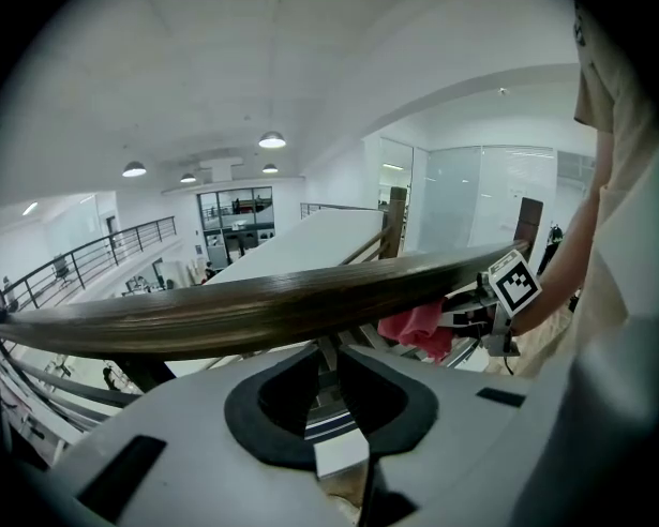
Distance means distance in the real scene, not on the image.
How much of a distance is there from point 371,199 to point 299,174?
17.288 feet

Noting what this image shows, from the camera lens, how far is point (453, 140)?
2351mm

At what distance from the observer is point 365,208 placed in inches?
117.52

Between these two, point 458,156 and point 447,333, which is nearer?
point 447,333

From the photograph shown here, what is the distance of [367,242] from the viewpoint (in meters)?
2.02

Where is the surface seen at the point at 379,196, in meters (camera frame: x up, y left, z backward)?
(1.327, -0.993, -3.013)

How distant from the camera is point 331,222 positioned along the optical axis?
1.80 metres

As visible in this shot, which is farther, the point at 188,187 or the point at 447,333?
the point at 188,187

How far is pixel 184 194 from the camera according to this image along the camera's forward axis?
5531mm

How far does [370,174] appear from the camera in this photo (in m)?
2.78

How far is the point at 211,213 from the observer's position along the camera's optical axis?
6.62 m

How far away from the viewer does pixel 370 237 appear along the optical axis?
79.88 inches

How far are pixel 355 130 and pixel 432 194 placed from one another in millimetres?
2282

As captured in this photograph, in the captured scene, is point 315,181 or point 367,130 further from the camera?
point 315,181

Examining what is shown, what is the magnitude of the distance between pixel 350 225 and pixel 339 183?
7.902 ft

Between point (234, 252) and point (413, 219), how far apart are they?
7.92 metres

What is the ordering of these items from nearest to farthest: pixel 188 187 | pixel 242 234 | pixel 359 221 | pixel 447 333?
pixel 447 333 < pixel 359 221 < pixel 188 187 < pixel 242 234

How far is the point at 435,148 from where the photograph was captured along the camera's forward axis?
279.2 cm

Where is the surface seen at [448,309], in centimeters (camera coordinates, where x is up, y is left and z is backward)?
(-8.0, -21.0, -24.4)

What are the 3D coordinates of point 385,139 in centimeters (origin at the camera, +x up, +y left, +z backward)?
(253.7, -113.7, -277.1)

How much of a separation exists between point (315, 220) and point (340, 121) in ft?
7.86

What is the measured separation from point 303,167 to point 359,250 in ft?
16.38

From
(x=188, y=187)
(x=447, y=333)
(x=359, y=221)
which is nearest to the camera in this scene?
(x=447, y=333)
